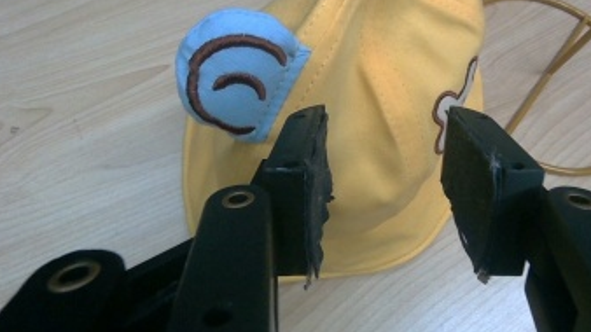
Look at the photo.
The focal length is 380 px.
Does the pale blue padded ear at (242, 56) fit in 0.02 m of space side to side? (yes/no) No
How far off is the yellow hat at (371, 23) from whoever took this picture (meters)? 0.155 m
